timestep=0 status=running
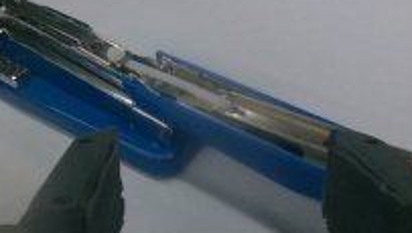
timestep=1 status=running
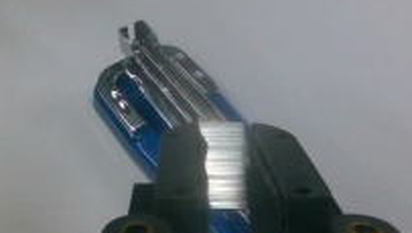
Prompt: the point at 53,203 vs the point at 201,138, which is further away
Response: It's the point at 53,203.

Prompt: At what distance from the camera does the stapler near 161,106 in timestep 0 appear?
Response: Maybe 6.8 inches.

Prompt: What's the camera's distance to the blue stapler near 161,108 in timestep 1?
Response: I'd estimate 8.2 inches.

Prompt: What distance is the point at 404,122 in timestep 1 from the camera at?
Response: Maybe 9.3 inches.

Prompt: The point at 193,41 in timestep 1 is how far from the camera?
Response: Roughly 10.9 inches from the viewpoint.

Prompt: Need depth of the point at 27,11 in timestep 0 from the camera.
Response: I'd say 8.1 inches.

